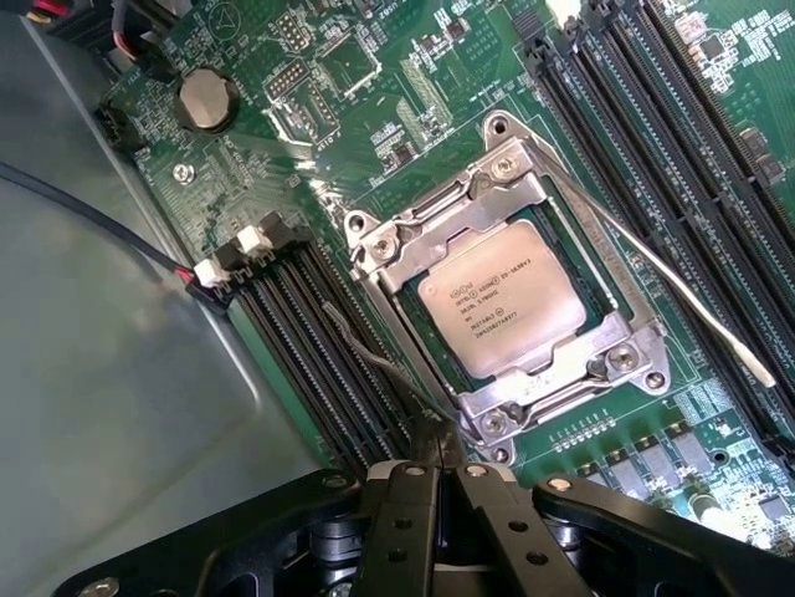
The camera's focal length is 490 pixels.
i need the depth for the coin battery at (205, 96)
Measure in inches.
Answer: It's 7 in away.
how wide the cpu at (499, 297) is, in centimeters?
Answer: Around 4 cm, I'd say.
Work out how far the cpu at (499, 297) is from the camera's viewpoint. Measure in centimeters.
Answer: 15 cm, roughly.
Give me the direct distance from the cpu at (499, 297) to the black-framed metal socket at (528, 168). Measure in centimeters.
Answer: About 4 cm.
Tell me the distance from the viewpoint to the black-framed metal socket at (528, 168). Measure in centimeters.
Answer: That's 15 cm.
